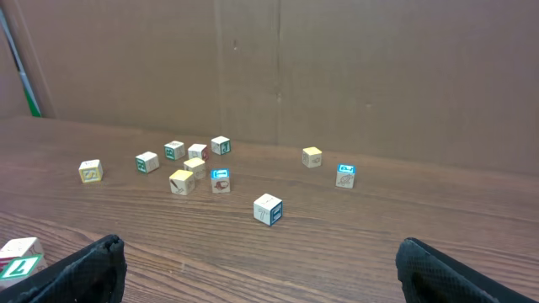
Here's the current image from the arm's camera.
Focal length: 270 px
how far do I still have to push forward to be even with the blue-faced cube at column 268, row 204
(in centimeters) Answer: 25.0 centimeters
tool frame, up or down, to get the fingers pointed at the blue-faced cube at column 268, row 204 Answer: down
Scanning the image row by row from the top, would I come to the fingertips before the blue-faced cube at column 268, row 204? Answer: no
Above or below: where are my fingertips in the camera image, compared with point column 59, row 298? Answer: above
